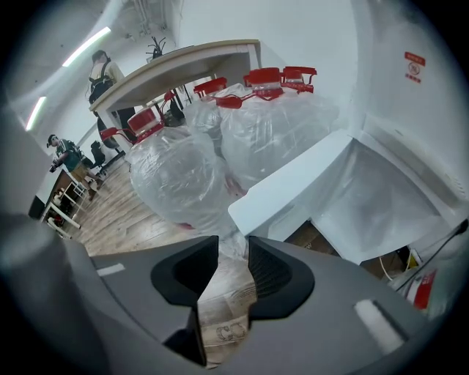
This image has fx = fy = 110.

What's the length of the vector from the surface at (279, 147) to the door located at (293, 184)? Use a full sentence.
The door located at (293, 184) lies at a distance from the surface at (279, 147) of about 4.1 inches.
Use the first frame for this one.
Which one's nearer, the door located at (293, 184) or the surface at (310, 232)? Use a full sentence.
Out of the door located at (293, 184) and the surface at (310, 232), closest to the camera is the door located at (293, 184).
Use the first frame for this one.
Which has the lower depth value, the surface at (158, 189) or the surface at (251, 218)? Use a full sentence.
When the surface at (158, 189) and the surface at (251, 218) are compared by distance to the camera, the closer is the surface at (251, 218).
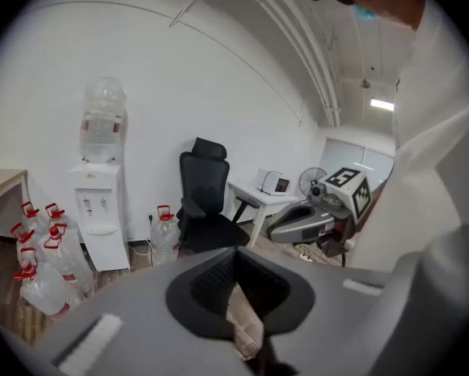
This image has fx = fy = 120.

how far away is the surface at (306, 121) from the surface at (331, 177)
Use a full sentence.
A straight line from the surface at (331, 177) to the surface at (306, 121) would be 119.3 inches long.
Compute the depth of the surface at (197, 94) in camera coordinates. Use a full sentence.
Seen from the camera, the surface at (197, 94) lies at a depth of 35.9 inches.
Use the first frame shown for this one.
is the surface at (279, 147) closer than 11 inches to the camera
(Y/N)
Y.
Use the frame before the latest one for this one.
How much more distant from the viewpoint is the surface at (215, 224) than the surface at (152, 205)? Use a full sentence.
Subtracting the depth of the surface at (152, 205) from that of the surface at (215, 224) gives 5.1 inches.
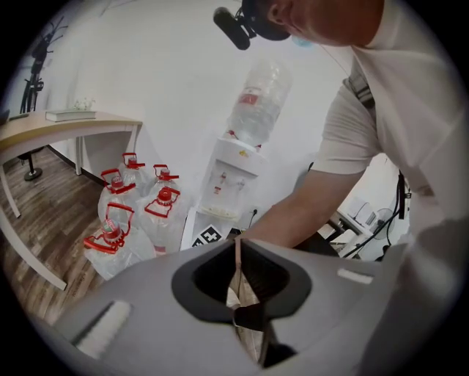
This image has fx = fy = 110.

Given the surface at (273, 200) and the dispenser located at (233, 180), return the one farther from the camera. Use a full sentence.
Of the two, the surface at (273, 200) and the dispenser located at (233, 180), the farther is the surface at (273, 200).
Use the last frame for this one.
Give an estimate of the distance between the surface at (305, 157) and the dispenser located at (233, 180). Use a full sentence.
The surface at (305, 157) and the dispenser located at (233, 180) sit about 28.9 inches from each other.
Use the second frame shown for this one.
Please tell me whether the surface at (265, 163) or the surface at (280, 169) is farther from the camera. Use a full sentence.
Measured from the camera, the farther of the surface at (265, 163) and the surface at (280, 169) is the surface at (280, 169).
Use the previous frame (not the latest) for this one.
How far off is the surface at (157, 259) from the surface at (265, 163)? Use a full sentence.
From the surface at (265, 163) to the surface at (157, 259) it is 71.1 inches.
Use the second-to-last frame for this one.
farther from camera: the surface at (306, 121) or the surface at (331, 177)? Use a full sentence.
In terms of distance to the camera, between the surface at (306, 121) and the surface at (331, 177) the larger belongs to the surface at (306, 121).
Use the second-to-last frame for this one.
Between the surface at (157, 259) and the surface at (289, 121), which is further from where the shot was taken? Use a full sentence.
Ranking the surface at (289, 121) and the surface at (157, 259) by depth, the farther comes out as the surface at (289, 121).
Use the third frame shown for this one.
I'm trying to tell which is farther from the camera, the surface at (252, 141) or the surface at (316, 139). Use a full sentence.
Of the pair the surface at (252, 141) and the surface at (316, 139), the one farther out is the surface at (316, 139).
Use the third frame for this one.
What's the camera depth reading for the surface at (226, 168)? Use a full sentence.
The surface at (226, 168) sits 22.0 inches from the camera.
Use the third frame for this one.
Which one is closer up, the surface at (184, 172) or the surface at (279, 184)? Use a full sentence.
When the surface at (184, 172) and the surface at (279, 184) are compared by distance to the camera, the closer is the surface at (184, 172).
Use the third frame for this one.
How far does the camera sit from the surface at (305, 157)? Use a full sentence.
From where the picture was taken, the surface at (305, 157) is about 35.0 inches away.
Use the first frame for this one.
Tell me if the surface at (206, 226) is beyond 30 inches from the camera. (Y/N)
N.
